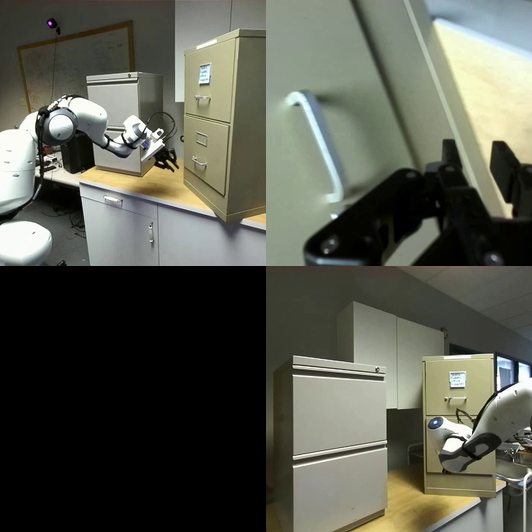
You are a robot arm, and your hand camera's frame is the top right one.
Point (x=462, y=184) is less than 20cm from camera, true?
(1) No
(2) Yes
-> 2
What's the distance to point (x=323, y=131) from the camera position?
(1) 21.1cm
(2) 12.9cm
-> 1
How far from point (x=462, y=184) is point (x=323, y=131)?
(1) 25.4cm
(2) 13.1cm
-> 2
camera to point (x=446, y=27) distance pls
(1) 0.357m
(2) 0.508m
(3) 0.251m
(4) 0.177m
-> 1
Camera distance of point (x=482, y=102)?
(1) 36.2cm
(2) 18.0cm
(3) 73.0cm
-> 1
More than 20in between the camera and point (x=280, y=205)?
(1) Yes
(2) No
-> 2
